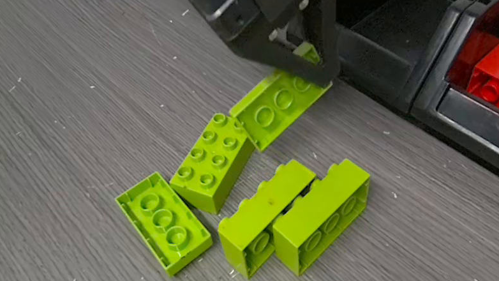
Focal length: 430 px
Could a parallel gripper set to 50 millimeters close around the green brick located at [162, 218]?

yes

